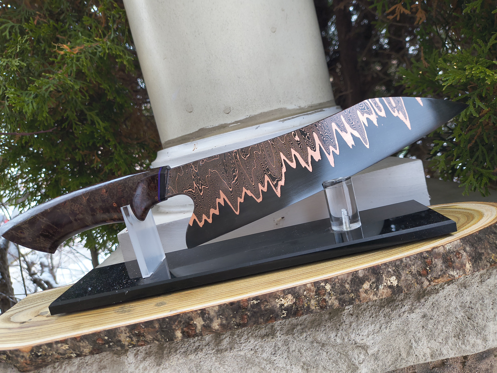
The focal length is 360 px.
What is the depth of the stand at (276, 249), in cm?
27.9
